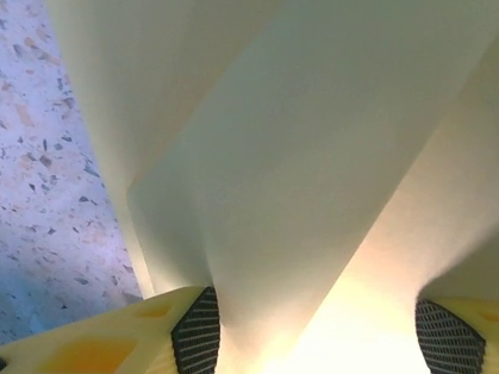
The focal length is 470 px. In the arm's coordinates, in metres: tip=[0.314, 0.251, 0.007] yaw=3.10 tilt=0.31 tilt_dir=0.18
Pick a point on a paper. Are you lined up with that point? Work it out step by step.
Paper: pixel (331, 108)
Going straight down, the gripper lands at: (331, 299)
Error right in the picture ≈ 0.001 m
Error up in the picture ≈ 0.045 m
Picture right, in the arm's axes = (cos(yaw), sin(yaw)) = (cos(3.10), sin(3.10)) = (-0.999, 0.042)
Picture up, in the arm's axes = (-sin(yaw), cos(yaw)) = (-0.042, -0.999)
Move = error right × picture right + error up × picture up = 0.001 × (-0.999, 0.042) + 0.045 × (-0.042, -0.999) = (-0.003, -0.045) m
Goal = tip + move = (0.314, 0.251) + (-0.003, -0.045) = (0.311, 0.206) m
Length of the move = √((-0.003)² + (-0.045)²) = 0.045 m
Lined up (within 0.02 m)? 0.045 ≥ 0.02, so no
